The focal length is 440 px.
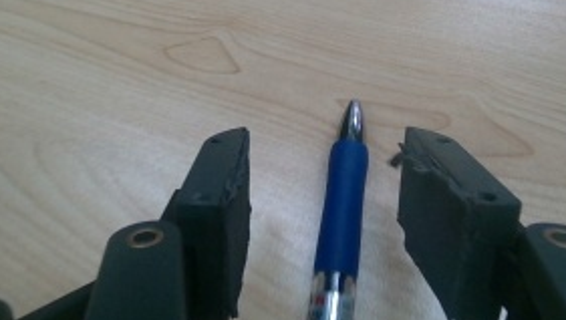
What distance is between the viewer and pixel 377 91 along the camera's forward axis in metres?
0.15

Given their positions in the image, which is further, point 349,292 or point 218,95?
point 218,95

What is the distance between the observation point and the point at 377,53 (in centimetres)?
15.5

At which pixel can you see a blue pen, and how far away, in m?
[337,230], 0.121 m

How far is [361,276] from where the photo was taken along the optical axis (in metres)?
0.12

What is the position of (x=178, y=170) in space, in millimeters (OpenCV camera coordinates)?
(-34, 3, 143)

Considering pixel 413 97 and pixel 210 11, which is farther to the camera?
pixel 210 11

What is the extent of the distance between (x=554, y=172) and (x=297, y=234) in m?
0.08

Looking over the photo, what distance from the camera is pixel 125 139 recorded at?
0.490 feet

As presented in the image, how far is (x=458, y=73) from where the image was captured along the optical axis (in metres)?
0.15

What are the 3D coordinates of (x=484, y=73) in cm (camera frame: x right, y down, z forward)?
(6.9, -3.0, 14.7)

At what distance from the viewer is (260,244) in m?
0.13

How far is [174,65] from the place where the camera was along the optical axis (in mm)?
161

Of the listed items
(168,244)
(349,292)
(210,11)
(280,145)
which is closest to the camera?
(168,244)

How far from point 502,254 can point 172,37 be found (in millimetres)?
139

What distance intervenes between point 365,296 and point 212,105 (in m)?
0.08

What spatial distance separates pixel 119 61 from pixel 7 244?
2.87 inches

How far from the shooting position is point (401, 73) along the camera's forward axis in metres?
0.15
